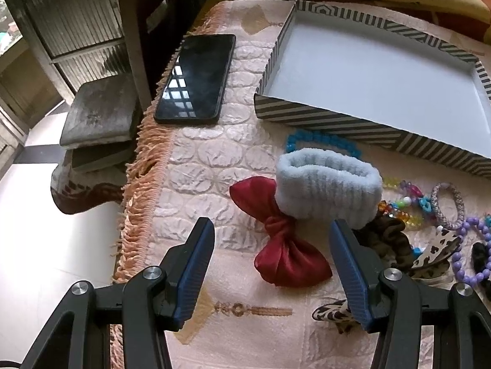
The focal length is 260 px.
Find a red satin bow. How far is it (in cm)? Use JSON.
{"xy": [289, 250], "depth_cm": 18.9}
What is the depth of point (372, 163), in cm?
24.2
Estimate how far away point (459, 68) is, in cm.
32.5
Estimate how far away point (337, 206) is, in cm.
17.9
